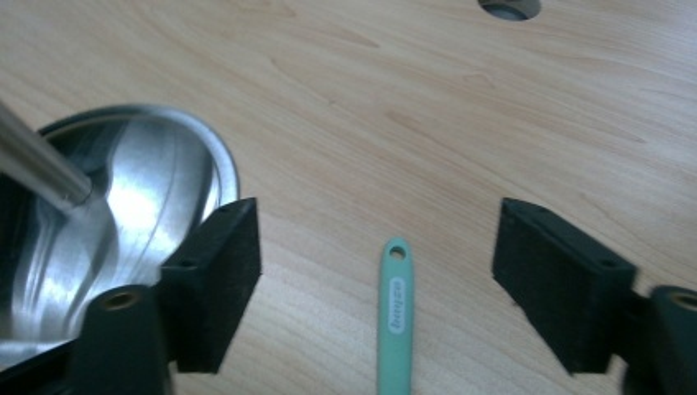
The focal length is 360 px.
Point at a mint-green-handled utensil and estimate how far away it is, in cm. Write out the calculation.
Pixel: (395, 325)
Opposite edges: (378, 316), (413, 316)
Span in pixels = 413 - 378 = 35 px
Real span ≈ 1.5 cm
Distance from the camera = focal length · real span / span in pixels = 360 · 1.5 / 35 = 15.4 cm
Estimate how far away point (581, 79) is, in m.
0.24
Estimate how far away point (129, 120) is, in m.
0.21
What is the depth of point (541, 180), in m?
0.20
